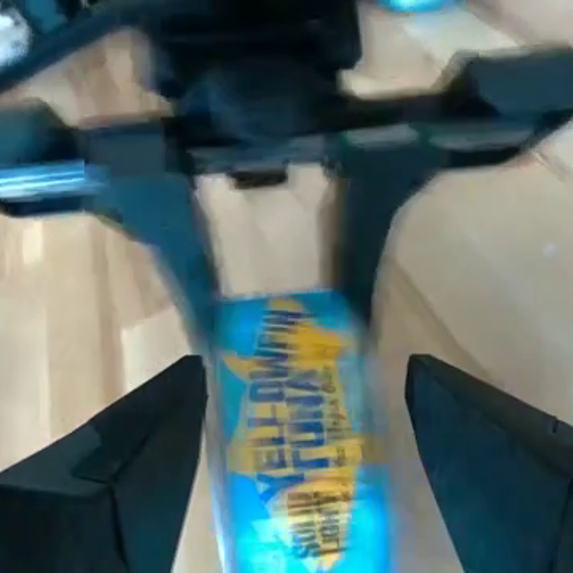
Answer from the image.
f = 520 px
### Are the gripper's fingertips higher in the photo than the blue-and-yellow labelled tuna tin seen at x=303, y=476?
yes

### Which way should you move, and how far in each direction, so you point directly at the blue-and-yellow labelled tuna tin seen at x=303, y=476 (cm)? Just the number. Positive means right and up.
[-0.1, -3.0]

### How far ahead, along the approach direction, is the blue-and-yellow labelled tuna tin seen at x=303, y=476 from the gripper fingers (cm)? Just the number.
0.6

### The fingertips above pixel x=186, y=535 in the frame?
yes

